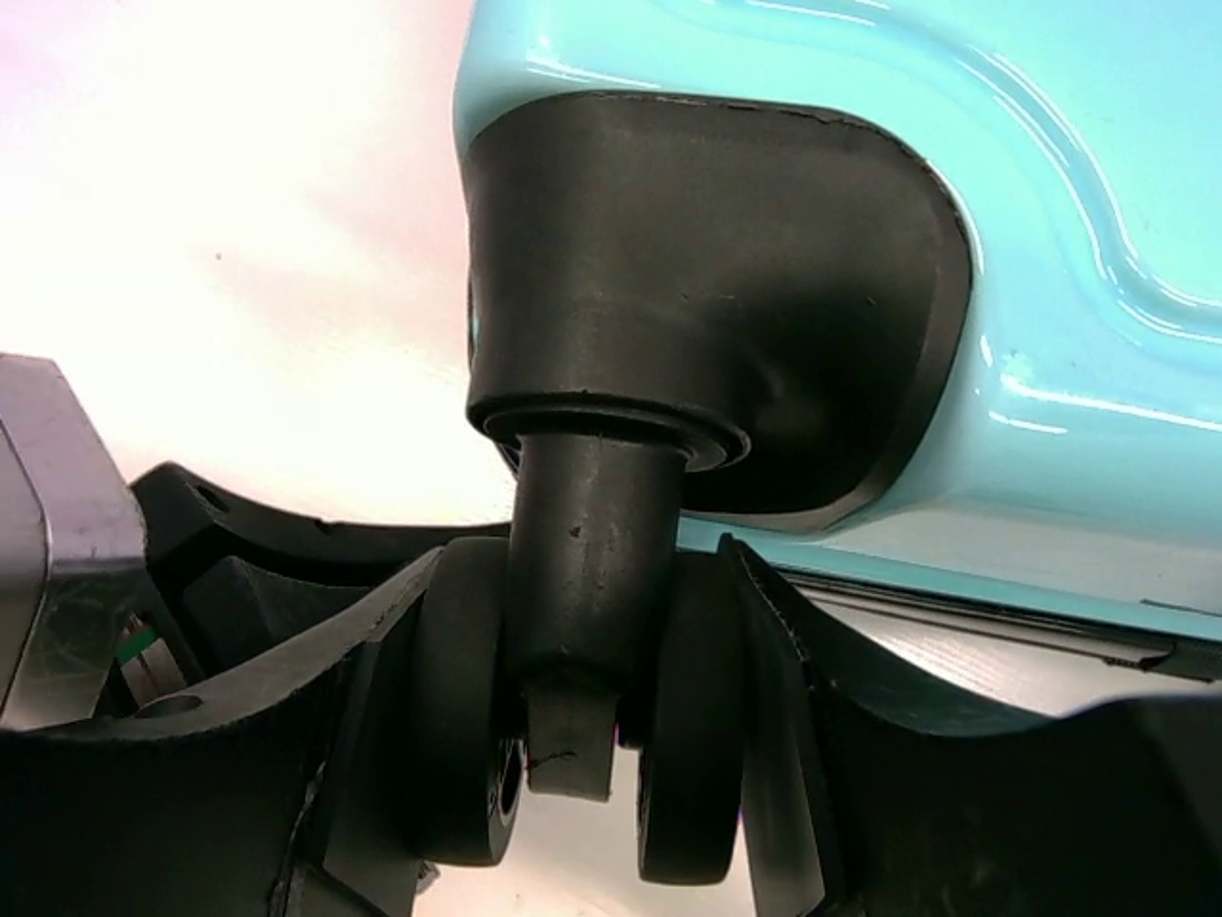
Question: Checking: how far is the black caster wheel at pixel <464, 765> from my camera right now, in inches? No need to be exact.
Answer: That's 4 in.

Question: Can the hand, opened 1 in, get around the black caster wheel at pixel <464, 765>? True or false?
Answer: True

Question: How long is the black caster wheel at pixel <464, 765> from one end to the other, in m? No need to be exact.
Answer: I make the black caster wheel at pixel <464, 765> about 0.05 m.

